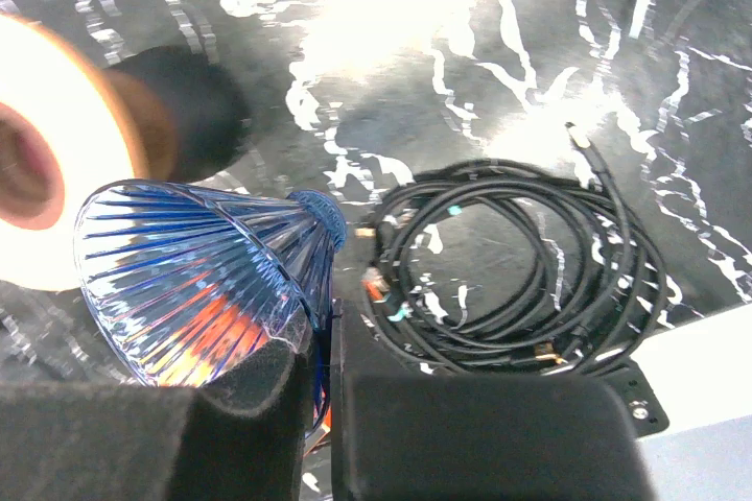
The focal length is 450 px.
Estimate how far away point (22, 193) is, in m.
0.207
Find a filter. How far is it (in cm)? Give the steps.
Pixel: (206, 261)
Endpoints: (80, 278), (330, 294)
Span in pixels = √((330 - 80)² + (294 - 278)²) = 251 px
Physical span ≈ 7.9 cm
Distance from the camera = focal length × physical span / span in pixels = 450 × 7.9 / 251 = 14.2 cm
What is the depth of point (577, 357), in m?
0.333
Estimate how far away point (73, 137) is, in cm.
18.0
